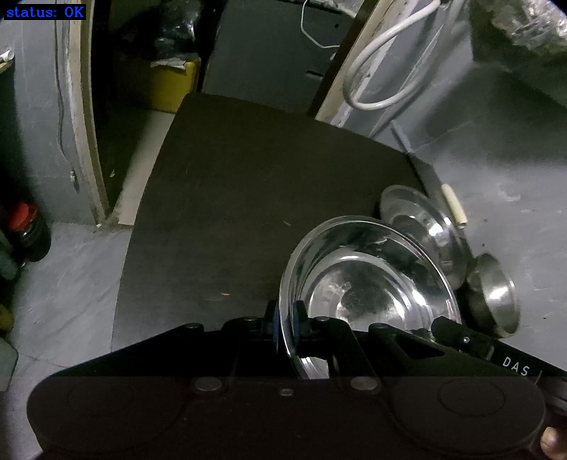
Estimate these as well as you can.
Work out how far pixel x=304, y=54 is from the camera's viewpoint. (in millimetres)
I'd estimate 770mm.

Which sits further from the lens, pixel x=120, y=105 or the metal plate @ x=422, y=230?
Pixel x=120, y=105, I'd say.

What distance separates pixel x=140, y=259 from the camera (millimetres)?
It's roughly 171mm from the lens.

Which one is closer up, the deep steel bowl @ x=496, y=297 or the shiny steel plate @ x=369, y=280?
The shiny steel plate.

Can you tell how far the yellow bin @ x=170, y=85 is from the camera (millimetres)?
Its depth is about 1180mm.

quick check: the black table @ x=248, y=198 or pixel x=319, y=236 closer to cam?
Pixel x=319, y=236 sits closer.

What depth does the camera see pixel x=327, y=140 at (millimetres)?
I'd say 355mm.

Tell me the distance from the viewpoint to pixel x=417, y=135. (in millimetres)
507mm.

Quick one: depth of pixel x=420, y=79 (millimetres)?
It's roughly 467mm from the lens.

